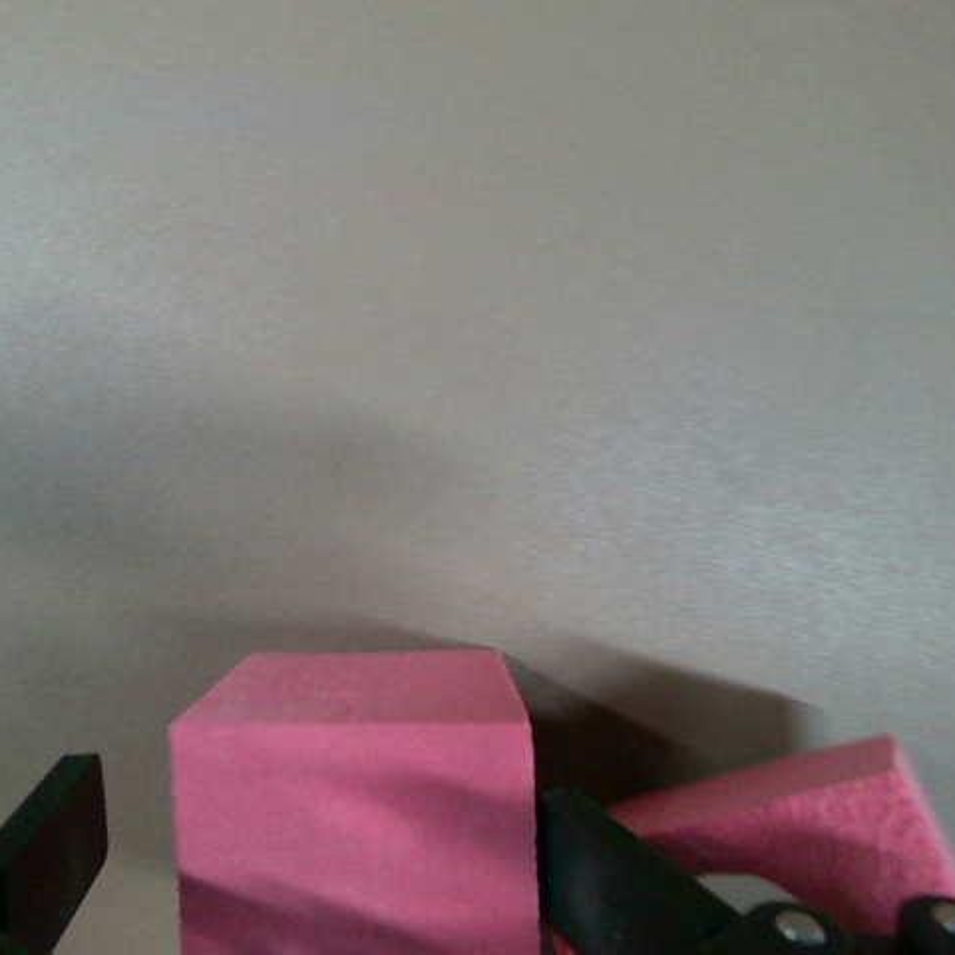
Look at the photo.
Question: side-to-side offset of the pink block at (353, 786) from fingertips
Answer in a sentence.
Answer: The left/right gap between the gripper fingers and the pink block at (353, 786) measures 6 millimeters right.

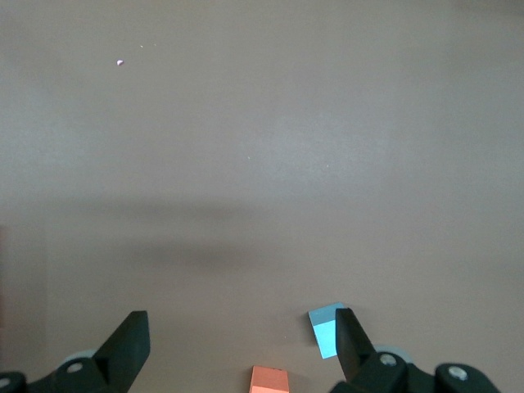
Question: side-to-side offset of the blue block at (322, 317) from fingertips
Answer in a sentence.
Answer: The left/right gap between the gripper fingers and the blue block at (322, 317) measures 114 millimeters right.

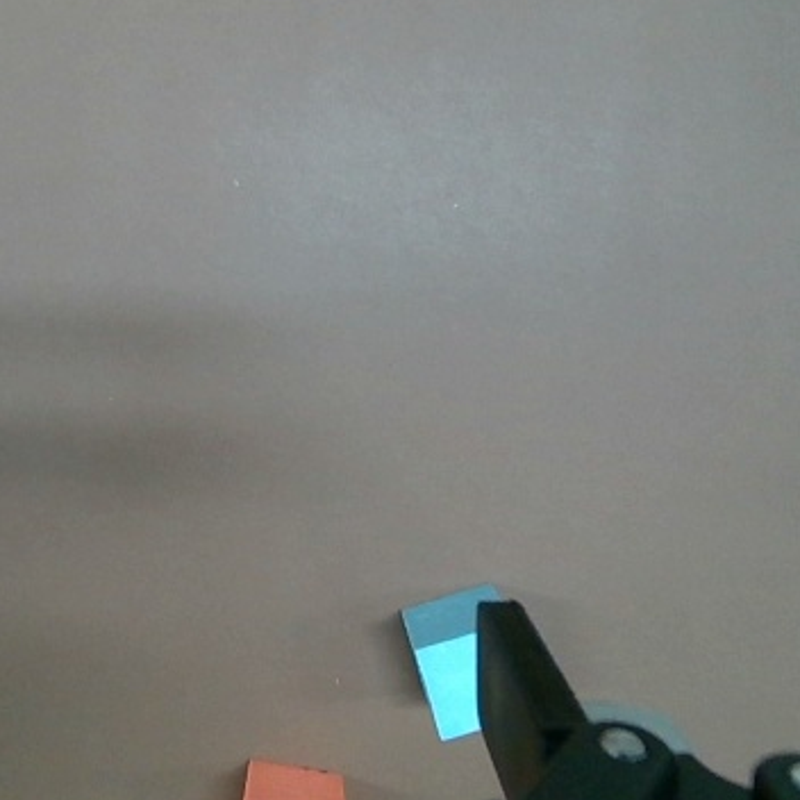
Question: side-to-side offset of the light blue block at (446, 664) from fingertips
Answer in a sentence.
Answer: The left/right gap between the gripper fingers and the light blue block at (446, 664) measures 112 millimeters right.

